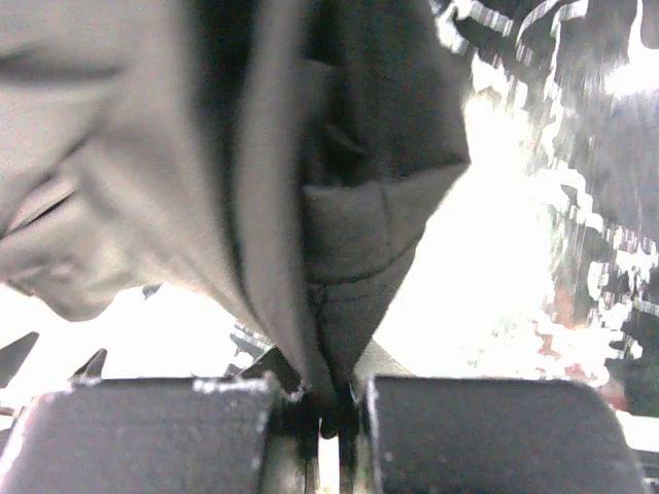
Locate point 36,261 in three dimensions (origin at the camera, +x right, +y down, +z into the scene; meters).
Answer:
(-0.266, 0.009, 0.357)

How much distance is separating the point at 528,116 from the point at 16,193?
30.4cm

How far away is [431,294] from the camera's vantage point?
0.235 metres

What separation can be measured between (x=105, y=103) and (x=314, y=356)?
135mm

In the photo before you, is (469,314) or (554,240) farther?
(469,314)

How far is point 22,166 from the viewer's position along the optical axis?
0.749 ft

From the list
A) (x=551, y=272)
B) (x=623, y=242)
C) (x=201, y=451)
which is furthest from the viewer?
(x=551, y=272)

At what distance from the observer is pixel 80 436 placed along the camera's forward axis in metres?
0.031

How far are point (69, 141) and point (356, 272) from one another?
0.520 feet

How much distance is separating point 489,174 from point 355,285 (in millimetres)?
77

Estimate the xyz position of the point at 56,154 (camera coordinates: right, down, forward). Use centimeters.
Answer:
(-14.2, -4.9, 20.4)

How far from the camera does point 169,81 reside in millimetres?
130

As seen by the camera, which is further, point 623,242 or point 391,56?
point 623,242

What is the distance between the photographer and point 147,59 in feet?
0.432

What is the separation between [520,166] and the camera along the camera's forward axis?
5.88 inches

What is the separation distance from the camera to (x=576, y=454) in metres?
0.030

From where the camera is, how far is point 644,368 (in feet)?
0.712
